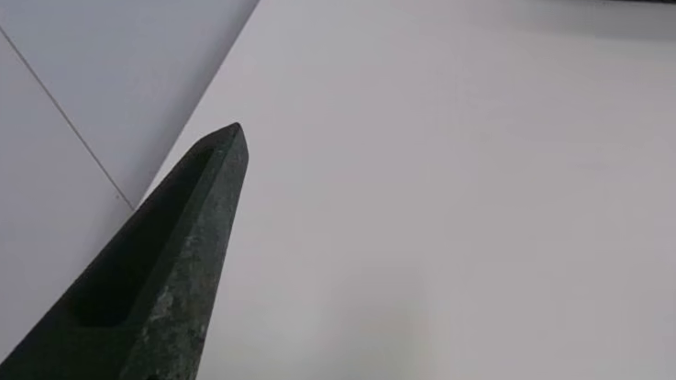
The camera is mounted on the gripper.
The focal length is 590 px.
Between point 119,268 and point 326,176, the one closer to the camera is point 119,268.
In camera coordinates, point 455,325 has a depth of 11.9 inches.
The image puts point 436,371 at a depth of 11.4 inches.
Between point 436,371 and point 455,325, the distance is 1.0 inches.
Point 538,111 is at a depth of 14.8 inches.
